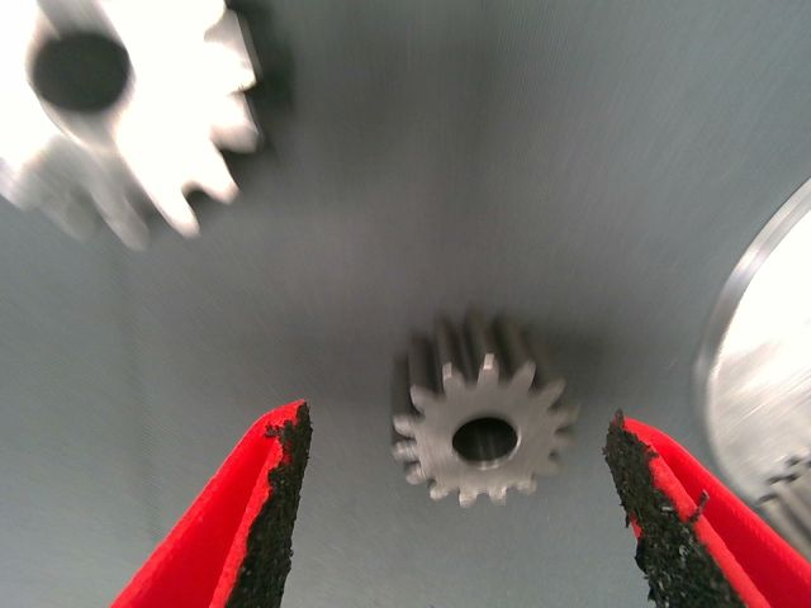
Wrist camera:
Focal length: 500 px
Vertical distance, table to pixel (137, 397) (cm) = 0.0
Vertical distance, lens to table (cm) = 11.1
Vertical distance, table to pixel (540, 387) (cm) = 2.1
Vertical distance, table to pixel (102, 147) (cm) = 3.2
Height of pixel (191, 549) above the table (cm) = 7.0
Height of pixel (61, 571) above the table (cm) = 0.0
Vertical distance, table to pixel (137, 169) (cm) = 3.2
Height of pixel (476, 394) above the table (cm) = 2.4
